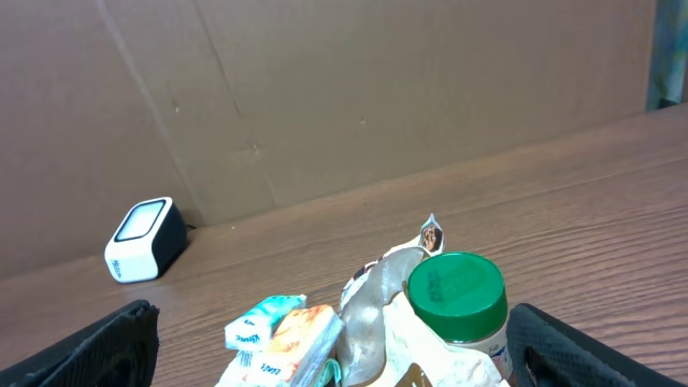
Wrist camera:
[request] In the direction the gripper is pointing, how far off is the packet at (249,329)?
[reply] ~16 centimeters
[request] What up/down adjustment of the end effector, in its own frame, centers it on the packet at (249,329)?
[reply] down: 17 centimeters
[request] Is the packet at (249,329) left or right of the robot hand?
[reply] left
